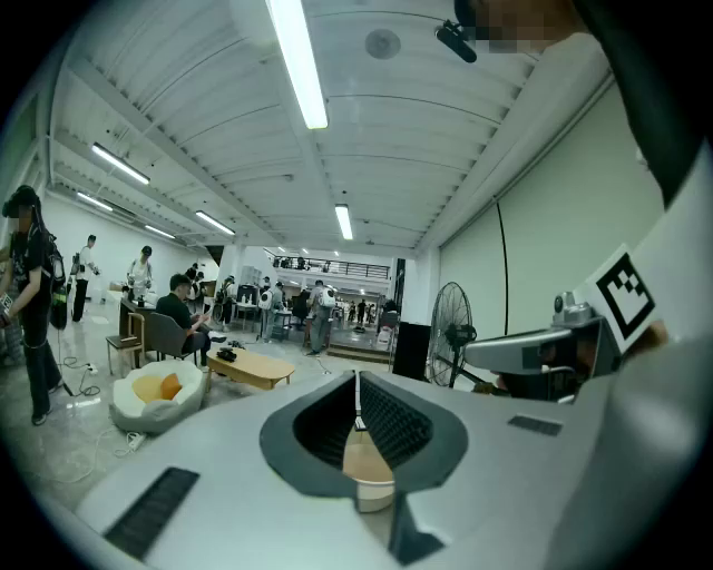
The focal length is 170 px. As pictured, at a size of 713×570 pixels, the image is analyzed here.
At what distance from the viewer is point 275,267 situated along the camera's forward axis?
5.447m

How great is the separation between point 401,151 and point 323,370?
11.673 feet

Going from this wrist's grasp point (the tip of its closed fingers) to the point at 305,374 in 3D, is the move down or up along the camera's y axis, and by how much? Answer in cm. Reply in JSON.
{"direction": "down", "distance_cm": 140.8}

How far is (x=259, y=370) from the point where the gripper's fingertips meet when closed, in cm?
181.0

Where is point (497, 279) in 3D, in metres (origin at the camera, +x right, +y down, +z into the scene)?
(1.667, -0.084, 1.634)

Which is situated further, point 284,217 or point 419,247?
point 419,247

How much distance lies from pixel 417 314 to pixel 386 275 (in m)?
1.751

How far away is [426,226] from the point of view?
11.000ft

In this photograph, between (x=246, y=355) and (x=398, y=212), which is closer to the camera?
(x=246, y=355)

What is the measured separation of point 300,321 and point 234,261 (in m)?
2.898

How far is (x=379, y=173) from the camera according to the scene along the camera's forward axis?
6.835 feet

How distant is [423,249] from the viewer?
3939 millimetres

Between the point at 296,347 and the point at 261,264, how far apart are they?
319.1 cm

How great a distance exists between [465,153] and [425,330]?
2.254m

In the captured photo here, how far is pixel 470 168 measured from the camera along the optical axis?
165.5 centimetres

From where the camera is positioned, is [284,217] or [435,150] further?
[284,217]

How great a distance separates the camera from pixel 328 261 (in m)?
5.206

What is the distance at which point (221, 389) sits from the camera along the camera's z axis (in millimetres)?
1533

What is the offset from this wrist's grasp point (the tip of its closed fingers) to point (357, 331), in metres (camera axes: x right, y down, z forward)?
(0.033, 1.331, 5.036)

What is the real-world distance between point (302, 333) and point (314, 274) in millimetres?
1855

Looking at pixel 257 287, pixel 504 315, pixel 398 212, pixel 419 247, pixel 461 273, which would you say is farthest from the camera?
pixel 257 287

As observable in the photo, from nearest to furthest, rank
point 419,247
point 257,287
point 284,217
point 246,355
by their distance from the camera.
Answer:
point 246,355 → point 284,217 → point 419,247 → point 257,287

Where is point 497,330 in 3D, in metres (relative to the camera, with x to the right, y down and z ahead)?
(1.591, 0.485, 1.529)

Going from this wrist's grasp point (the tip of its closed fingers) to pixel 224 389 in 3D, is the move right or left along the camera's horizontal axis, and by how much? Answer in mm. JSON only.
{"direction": "left", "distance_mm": 1618}

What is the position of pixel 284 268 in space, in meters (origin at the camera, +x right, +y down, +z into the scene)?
(-2.314, -0.596, 5.210)

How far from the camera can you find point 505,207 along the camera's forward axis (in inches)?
57.78

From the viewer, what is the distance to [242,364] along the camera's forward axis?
1450mm
